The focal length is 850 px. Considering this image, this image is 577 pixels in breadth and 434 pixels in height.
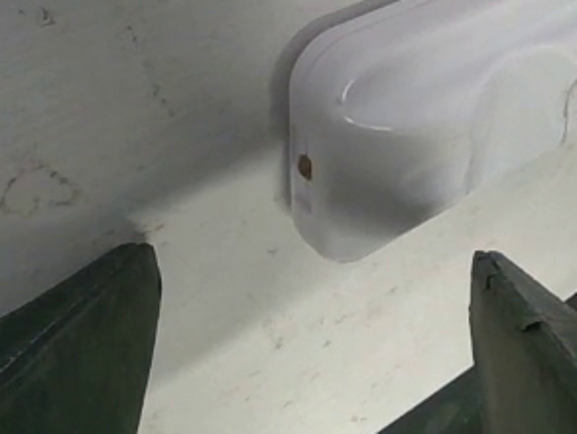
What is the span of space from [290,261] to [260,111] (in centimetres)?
4.3

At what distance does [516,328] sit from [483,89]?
53 millimetres

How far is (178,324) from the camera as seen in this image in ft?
0.565

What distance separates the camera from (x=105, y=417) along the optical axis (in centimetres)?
12.0

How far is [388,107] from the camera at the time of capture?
14.0 cm

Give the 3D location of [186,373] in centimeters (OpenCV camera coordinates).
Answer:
(-2.1, 3.3, 18.4)

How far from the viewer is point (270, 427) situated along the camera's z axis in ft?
0.721

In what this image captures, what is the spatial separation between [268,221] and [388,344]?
0.078 metres

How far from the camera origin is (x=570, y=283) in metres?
0.288

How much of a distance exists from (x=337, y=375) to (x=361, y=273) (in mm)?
37

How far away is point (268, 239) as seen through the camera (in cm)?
17.2

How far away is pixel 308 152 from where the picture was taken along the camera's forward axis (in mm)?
146

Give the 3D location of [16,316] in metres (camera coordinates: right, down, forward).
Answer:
(-0.034, 0.012, 0.110)

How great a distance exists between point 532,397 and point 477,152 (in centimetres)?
6.5

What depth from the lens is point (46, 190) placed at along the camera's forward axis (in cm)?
13.3

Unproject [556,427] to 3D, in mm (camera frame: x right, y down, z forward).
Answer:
(28, 22, 90)

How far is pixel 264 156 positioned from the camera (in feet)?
0.515

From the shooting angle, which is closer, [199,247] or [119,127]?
[119,127]
